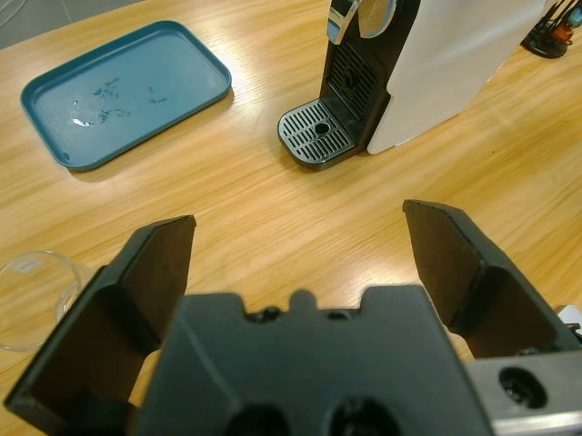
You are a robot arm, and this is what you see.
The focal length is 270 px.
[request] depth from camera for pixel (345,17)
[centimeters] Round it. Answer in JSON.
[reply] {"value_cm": 21}
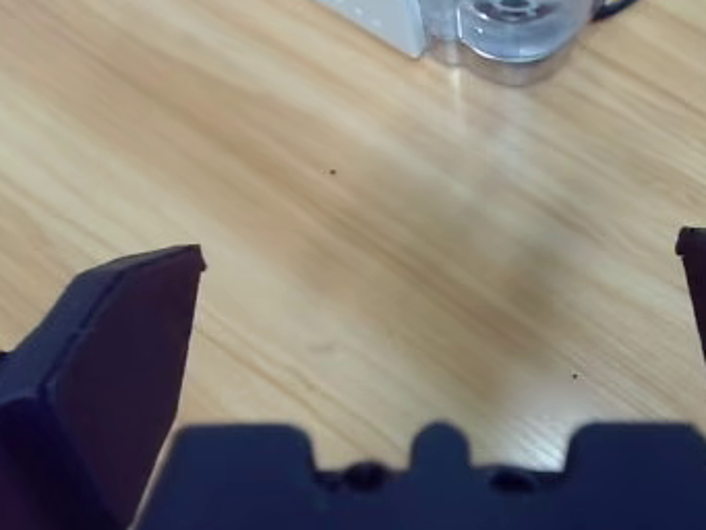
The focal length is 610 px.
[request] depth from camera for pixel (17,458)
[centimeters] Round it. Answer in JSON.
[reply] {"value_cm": 8}
